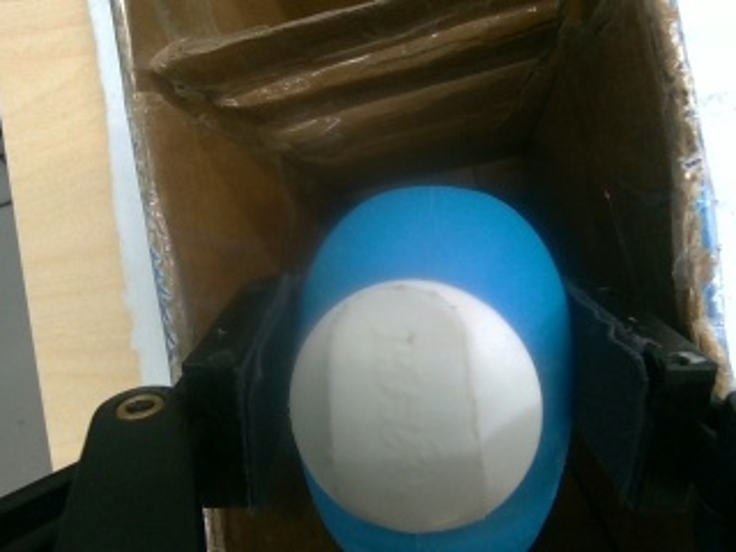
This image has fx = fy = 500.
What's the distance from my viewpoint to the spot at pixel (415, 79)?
140 mm
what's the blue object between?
the two black gripper jaws
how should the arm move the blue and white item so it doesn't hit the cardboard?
Keep a steady grip and lift it straight up until it clears the box walls.
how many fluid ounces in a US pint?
There are 16 US fluid ounces in a US pint.
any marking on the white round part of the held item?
Yes, there's faint raised lettering on it, in the same white as the surface.
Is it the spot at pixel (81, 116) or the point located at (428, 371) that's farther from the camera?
The spot at pixel (81, 116)
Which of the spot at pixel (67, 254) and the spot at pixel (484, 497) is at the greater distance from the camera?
The spot at pixel (67, 254)
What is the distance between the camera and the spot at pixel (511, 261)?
85 mm
